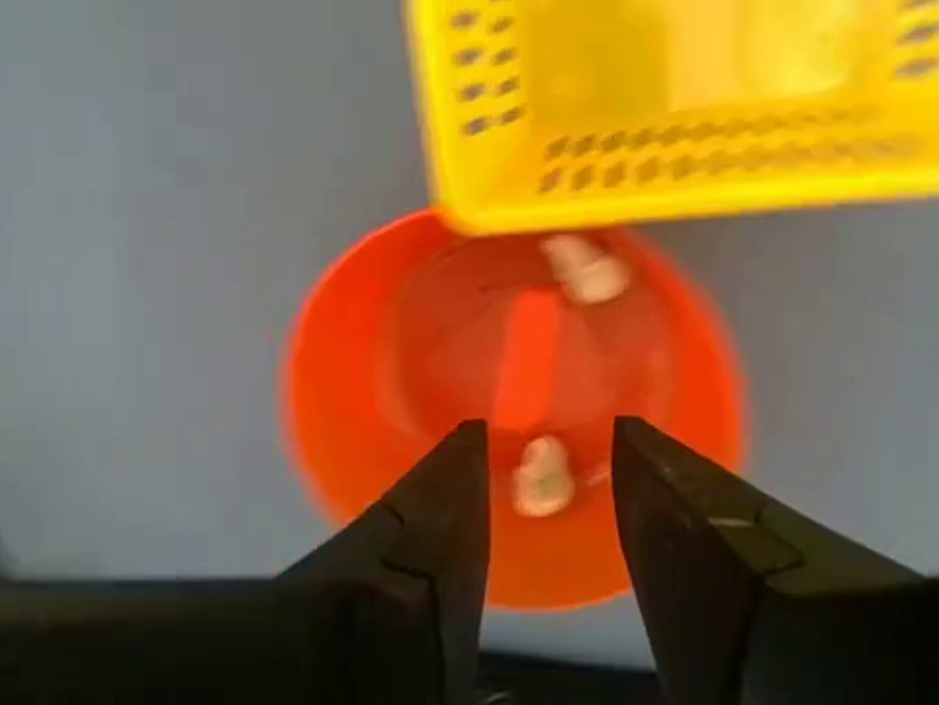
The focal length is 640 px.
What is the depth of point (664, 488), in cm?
8.2
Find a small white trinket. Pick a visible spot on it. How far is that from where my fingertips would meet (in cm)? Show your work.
Where the fingertips would meet: at (548, 459), depth ≈ 10.9 cm
Small white trinket: at (542, 476), depth ≈ 20.3 cm
Ahead = object depth - fingertip depth = 20.3 - 10.9 = 9.4 cm
Right of the fingertips ≈ 0.7 cm
Down from the fingertips ≈ 2.2 cm
Total distance = √(ahead² + right² + down²) = √(9.4² + 0.7² + 2.2²) = 9.7 cm
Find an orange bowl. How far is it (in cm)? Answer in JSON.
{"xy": [511, 402], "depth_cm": 20.6}
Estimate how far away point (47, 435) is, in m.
0.249
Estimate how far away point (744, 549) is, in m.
0.064
